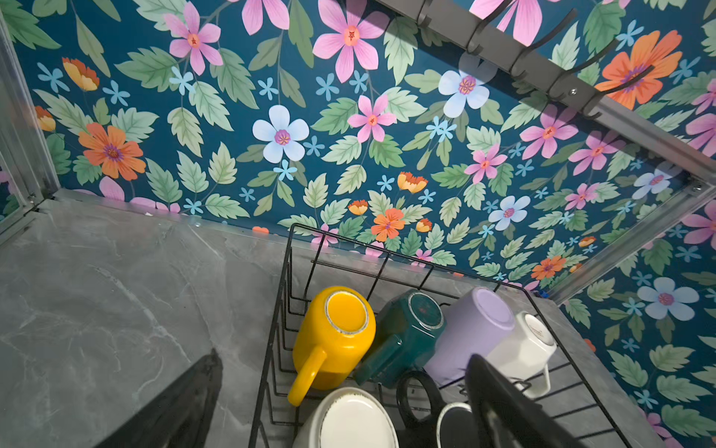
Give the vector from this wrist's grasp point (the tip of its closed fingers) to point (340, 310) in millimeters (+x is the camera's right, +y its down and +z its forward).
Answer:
(-3, 36, 184)

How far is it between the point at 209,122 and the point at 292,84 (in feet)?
0.457

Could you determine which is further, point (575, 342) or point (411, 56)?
point (575, 342)

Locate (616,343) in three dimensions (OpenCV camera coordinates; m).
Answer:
(0.675, 0.269, 0.617)

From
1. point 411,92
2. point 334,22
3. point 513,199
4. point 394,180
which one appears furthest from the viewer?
point 513,199

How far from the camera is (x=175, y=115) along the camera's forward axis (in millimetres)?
376

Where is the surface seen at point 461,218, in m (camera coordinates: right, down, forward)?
(0.260, -0.016, 0.553)

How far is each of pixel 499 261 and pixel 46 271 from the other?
847mm

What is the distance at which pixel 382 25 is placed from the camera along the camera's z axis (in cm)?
33.4

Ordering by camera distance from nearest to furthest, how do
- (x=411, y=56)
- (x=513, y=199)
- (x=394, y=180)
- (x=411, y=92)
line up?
(x=411, y=56), (x=411, y=92), (x=394, y=180), (x=513, y=199)

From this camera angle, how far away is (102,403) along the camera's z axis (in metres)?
0.250

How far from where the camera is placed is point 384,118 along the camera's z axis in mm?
408

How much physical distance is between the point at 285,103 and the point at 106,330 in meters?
0.355

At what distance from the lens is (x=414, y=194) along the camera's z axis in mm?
502

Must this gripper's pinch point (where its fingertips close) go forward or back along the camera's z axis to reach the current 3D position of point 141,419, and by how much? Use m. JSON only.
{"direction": "back", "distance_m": 0.029}

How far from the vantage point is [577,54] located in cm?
37.3

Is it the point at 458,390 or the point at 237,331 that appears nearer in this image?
the point at 237,331

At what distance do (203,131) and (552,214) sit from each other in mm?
724

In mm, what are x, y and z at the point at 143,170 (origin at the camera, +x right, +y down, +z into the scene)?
(-334, -89, 419)

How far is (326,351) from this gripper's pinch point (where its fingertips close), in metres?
0.177

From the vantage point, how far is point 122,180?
42.6 centimetres

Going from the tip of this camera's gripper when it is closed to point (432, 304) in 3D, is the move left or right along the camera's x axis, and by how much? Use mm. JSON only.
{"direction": "right", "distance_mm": 111}

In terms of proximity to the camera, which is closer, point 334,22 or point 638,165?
point 334,22

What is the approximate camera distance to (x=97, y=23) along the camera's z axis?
30.6 cm

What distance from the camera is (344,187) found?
47.7 centimetres

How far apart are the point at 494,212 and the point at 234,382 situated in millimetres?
564

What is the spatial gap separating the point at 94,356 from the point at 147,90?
32.3cm
